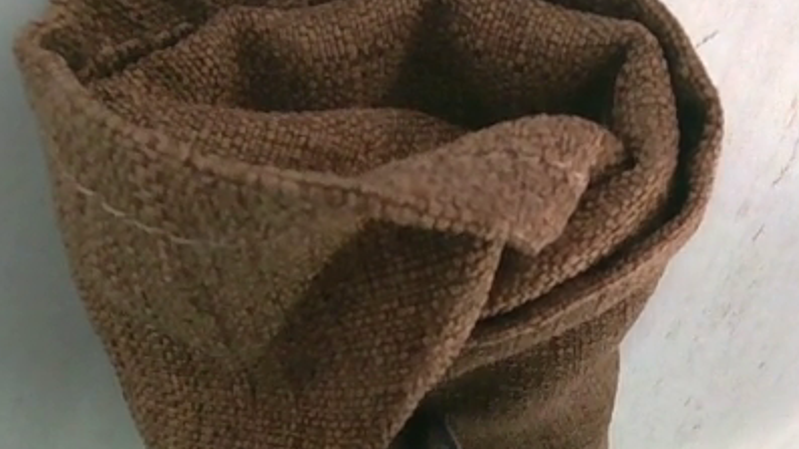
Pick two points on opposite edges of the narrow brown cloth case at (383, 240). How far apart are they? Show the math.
Real size ≈ 6.7 cm
Edge pixels: (64, 232), (677, 248)
Size in pixels = √((677 − 64)² + (248 − 232)²) = 613 px
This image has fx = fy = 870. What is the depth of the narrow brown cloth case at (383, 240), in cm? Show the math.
Depth = focal length × real size / size in pixels = 870 × 6.7 / 613 = 9.5 cm
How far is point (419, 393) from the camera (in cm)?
8.8
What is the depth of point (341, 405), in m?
0.09
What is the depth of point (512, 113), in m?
0.10
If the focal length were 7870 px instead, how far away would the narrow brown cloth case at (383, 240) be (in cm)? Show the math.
Depth = focal length × real size / size in pixels = 7870 × 6.7 / 613 = 86.0 cm
